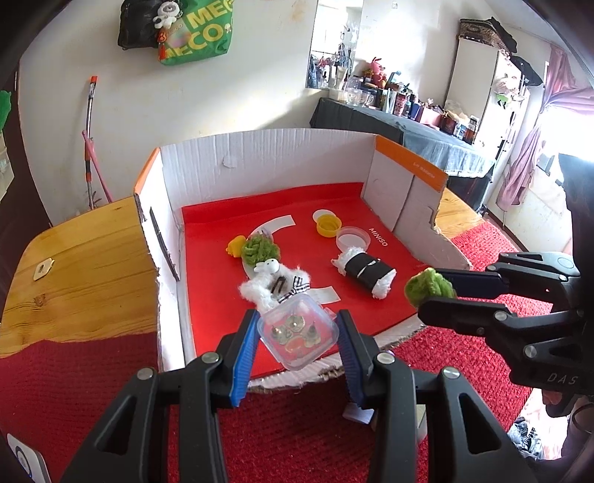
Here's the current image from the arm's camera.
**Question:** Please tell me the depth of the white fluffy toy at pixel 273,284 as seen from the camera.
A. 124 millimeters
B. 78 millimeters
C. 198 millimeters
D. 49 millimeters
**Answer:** C.

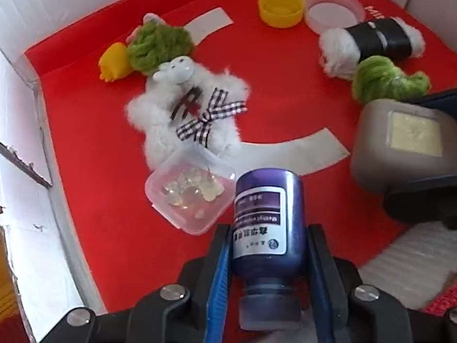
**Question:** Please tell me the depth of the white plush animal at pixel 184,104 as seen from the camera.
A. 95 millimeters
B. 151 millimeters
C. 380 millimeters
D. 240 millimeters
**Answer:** B.

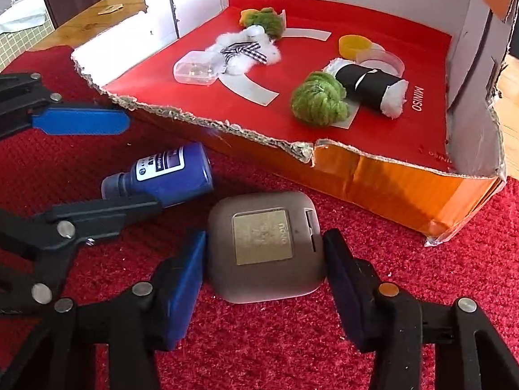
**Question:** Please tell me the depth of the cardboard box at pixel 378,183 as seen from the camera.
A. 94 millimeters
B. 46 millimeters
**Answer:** A.

